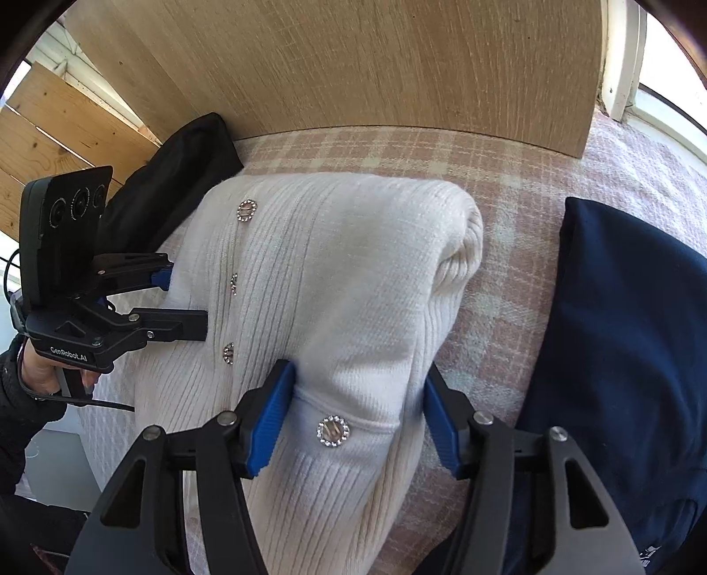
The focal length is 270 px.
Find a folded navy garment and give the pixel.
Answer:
[618,345]

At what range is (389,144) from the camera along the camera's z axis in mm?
182

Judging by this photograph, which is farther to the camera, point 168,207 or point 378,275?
point 168,207

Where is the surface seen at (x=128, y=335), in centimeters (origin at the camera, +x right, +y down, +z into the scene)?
(-12.8, 2.2, 11.4)

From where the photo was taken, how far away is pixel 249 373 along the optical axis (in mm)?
112

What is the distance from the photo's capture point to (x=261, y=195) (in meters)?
0.123

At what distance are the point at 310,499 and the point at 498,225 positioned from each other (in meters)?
0.167

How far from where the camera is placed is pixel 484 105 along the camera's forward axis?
5.20 inches

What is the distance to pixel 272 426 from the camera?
3.16 inches

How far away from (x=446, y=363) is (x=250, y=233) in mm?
115

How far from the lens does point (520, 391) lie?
11.0 centimetres

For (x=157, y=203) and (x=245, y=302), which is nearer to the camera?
(x=245, y=302)

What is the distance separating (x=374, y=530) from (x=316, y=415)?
0.063 metres

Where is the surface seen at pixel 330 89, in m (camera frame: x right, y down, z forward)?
(-0.018, -0.166, 0.170)

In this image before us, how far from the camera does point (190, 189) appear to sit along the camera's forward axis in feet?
0.814

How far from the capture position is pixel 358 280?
0.094m

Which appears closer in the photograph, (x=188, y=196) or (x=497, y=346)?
(x=497, y=346)

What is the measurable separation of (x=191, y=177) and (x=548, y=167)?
1.094ft
